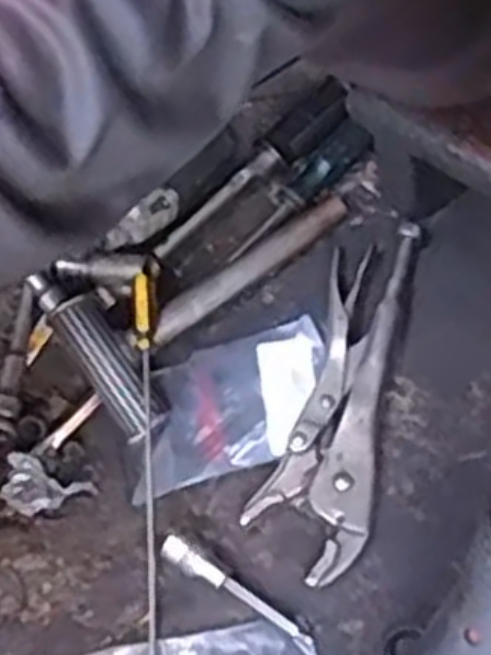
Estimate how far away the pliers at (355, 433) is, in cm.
64.8
